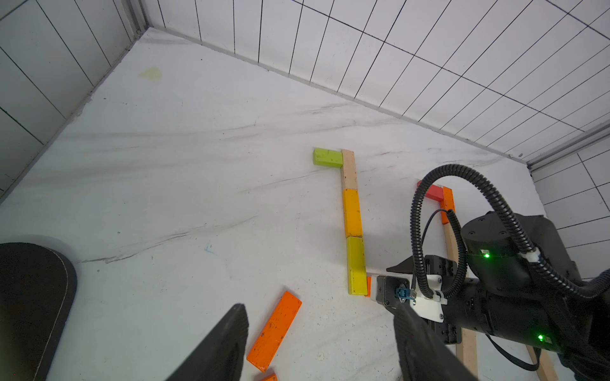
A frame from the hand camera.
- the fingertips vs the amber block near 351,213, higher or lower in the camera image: lower
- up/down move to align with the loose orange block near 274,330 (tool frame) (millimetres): down: 200
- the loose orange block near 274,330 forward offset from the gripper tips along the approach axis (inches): 4.6
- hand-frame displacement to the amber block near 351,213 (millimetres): right: 68, down: 126, forward: 277
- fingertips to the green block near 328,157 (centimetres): 35.8
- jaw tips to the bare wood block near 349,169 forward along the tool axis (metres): 0.347
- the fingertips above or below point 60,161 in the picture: below
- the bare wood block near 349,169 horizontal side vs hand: right
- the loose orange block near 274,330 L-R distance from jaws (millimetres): left: 55
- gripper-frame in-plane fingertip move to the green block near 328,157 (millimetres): right: 26, down: 50
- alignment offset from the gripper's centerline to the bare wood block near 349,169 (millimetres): right: 70, down: 72
